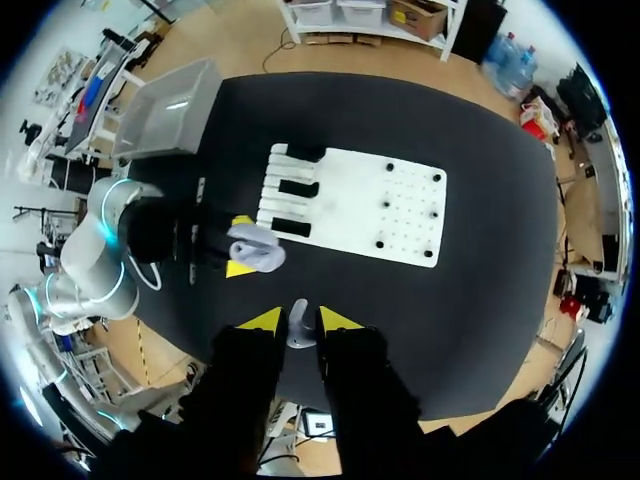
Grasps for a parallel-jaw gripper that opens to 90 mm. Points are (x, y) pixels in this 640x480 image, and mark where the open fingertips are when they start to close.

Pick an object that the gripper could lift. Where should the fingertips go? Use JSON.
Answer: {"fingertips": [[304, 169], [311, 144]]}

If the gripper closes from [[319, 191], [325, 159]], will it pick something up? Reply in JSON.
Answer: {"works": false, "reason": "finger_hits_object"}

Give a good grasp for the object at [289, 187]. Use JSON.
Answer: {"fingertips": [[298, 203], [304, 178]]}

